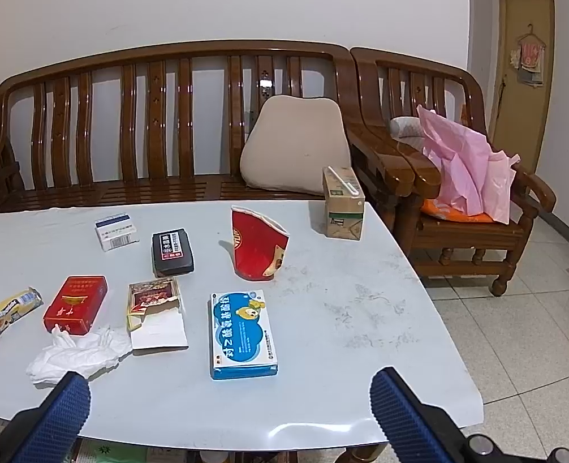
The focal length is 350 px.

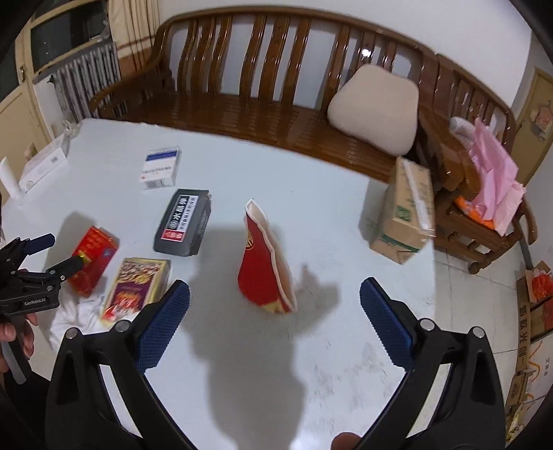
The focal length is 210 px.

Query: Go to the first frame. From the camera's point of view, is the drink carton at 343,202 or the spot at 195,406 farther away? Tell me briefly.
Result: Probably the drink carton at 343,202.
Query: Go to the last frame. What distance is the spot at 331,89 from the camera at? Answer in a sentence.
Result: The camera is 913 mm from the spot at 331,89.
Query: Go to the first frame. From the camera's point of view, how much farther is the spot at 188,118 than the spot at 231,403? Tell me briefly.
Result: 1093 mm behind.
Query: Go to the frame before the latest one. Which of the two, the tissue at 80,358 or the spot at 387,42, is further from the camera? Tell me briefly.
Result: The spot at 387,42, I'd say.
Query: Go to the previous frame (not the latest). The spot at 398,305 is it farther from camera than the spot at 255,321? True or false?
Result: True
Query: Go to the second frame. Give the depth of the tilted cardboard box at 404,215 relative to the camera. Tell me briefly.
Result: Approximately 200 mm.
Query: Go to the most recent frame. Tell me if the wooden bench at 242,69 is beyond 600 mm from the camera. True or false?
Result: True
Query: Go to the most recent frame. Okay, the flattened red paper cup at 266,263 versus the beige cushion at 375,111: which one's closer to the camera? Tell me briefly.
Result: The flattened red paper cup, it seems.
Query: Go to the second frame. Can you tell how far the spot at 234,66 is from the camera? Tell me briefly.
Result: Looks like 1010 mm.
